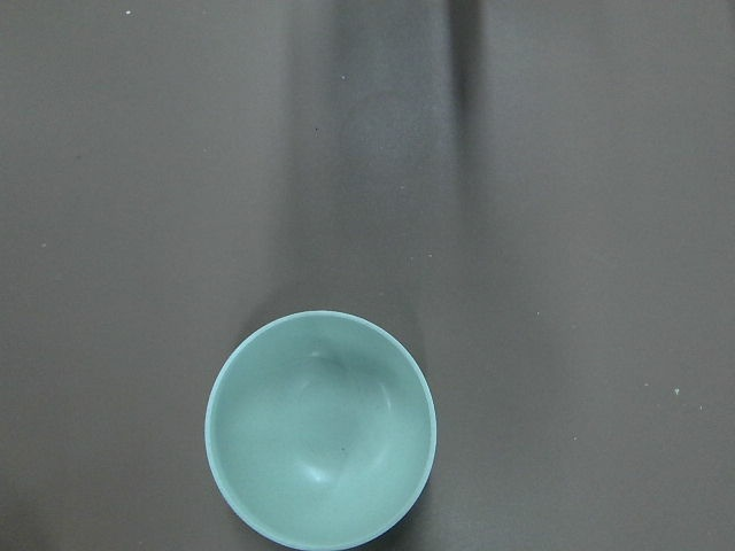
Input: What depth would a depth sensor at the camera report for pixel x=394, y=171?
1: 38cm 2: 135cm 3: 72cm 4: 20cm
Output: 1
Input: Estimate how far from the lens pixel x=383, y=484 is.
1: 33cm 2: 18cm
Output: 1
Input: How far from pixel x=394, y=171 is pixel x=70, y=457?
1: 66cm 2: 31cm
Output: 2
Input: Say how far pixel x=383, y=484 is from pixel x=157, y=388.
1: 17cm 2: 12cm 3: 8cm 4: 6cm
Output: 1
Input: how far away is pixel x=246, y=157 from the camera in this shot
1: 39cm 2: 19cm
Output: 1
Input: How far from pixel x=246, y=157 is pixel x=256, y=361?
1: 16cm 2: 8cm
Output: 1
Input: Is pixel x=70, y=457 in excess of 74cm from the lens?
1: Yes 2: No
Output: 2
